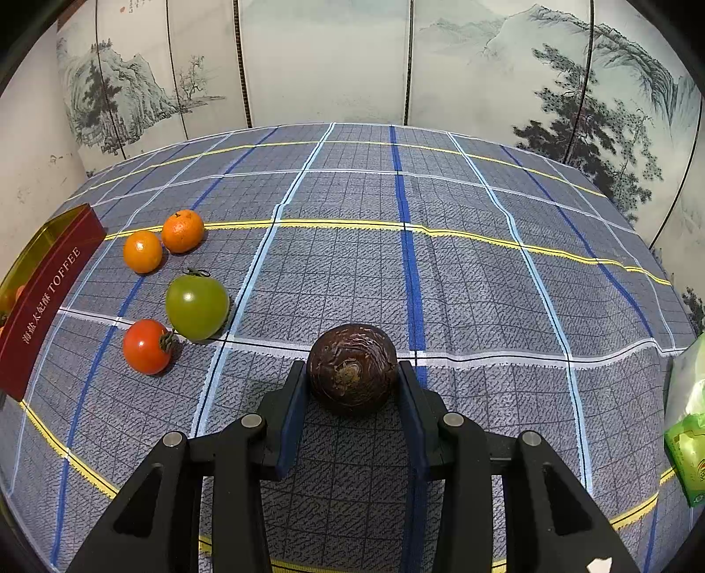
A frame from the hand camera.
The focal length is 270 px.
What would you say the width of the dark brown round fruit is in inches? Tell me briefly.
To fit around the dark brown round fruit, the fingers should spread 1.4 inches.
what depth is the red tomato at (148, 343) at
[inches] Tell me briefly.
The red tomato at (148, 343) appears at a camera distance of 4.3 inches.
